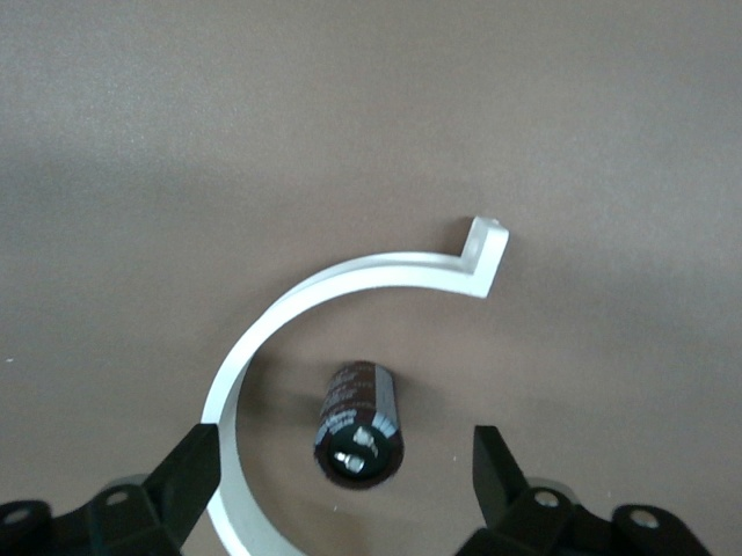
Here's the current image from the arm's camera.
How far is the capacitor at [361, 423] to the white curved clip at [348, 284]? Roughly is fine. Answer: approximately 5 cm
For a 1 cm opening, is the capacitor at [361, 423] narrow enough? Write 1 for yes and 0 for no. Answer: 0
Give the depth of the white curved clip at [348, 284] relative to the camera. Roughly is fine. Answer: approximately 15 cm
